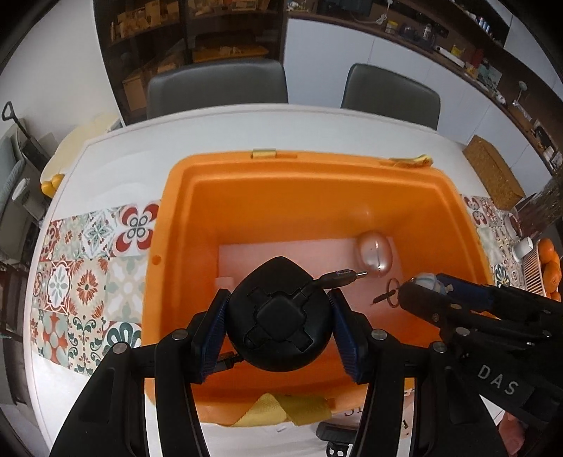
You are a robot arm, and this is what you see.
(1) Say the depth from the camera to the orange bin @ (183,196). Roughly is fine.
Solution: 16 cm or so.
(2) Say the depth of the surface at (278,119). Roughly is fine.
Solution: 45 cm or so.
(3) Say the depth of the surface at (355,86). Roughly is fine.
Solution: 48 cm or so.
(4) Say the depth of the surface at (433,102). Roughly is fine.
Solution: 48 cm or so.
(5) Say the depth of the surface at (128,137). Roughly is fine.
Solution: 41 cm or so.
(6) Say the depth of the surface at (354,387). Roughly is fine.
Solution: 10 cm or so.
